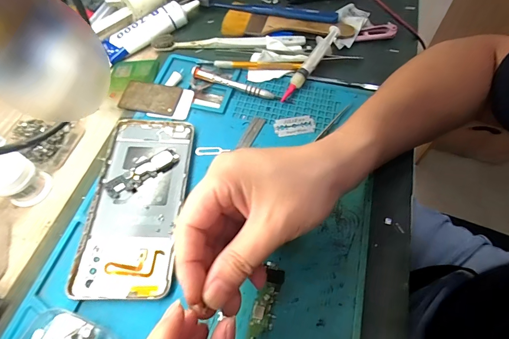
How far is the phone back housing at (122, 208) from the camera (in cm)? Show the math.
Edge pixels: (145, 119), (116, 299)
True size ≈ 16.1 cm
Size in the image = √((145 - 116)² + (299 - 119)²) = 182 px
Focal length ≈ 320 px
Depth = focal length × true size / size in the image = 320 × 16.1 / 182 = 28.3 cm
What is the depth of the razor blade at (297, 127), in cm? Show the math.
Edge pixels: (273, 129), (315, 123)
True size ≈ 4.4 cm
Size in the image = √((315 - 273)² + (129 - 123)²) = 42 px
Depth = focal length × true size / size in the image = 320 × 4.4 / 42 = 33.5 cm
